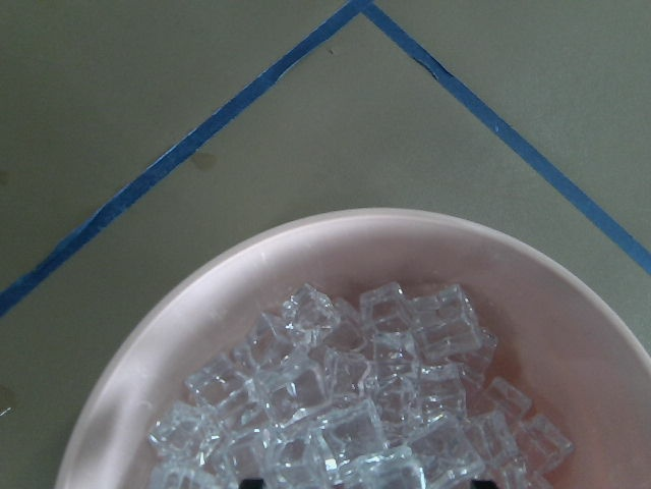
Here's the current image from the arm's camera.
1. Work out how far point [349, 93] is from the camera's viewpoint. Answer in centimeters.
27.6
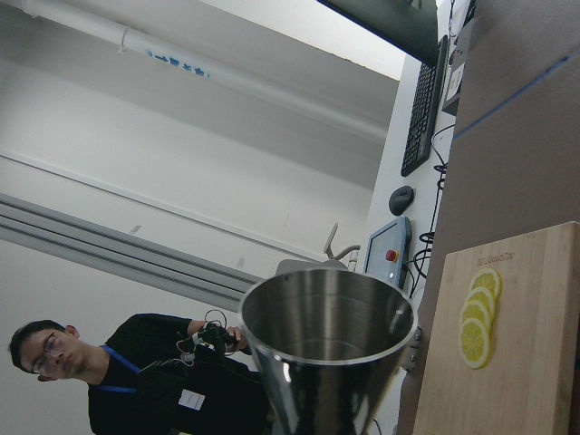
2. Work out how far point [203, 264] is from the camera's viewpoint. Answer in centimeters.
61.7
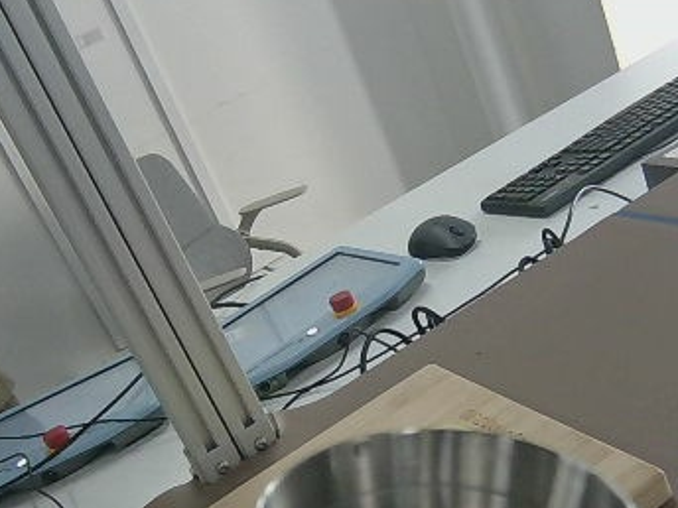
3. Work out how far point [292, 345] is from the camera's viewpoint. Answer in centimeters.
103.6
